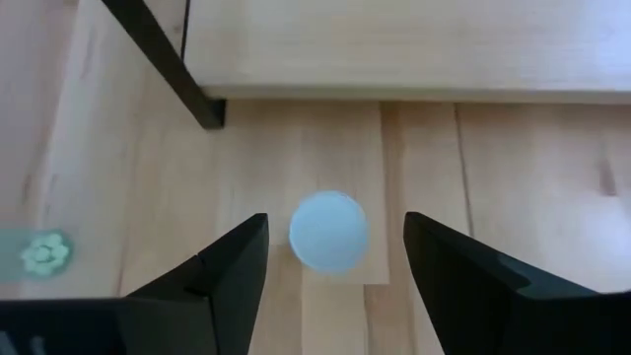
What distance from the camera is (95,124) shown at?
0.17 m

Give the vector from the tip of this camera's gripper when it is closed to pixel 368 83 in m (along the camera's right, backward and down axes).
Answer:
(0.013, -0.028, -0.057)

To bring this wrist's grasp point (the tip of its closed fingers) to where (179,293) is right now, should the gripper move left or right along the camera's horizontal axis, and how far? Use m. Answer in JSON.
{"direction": "left", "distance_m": 0.035}

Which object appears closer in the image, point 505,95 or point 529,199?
point 505,95

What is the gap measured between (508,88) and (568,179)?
0.08 meters

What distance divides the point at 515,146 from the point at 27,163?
266 millimetres

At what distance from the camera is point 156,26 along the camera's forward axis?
96 millimetres

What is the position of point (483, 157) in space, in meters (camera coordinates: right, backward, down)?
(0.096, -0.180, -0.010)

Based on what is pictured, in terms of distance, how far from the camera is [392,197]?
6.78 inches

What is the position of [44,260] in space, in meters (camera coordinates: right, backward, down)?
(-0.129, -0.154, 0.041)

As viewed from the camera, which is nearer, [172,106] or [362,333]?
[362,333]

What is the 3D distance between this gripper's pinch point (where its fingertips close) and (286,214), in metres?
0.06

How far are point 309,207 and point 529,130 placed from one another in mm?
153

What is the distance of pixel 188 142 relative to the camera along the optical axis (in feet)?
0.57

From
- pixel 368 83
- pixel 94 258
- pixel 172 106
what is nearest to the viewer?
pixel 368 83

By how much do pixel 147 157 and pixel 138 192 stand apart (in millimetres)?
19

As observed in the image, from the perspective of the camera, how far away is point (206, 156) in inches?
6.80

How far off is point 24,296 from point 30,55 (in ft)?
0.43

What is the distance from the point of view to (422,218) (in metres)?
0.10

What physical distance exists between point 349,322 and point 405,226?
0.07m

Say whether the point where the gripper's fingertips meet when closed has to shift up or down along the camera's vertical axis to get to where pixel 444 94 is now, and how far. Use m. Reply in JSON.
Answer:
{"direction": "up", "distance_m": 0.054}

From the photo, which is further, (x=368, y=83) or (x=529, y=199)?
(x=529, y=199)

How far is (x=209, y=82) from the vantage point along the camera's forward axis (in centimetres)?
13.3

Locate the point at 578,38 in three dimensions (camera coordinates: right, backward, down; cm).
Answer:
(12.3, -14.7, -6.3)

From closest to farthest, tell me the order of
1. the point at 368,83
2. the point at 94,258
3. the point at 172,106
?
1. the point at 368,83
2. the point at 94,258
3. the point at 172,106

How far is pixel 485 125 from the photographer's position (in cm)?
18.4

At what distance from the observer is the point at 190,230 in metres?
0.16
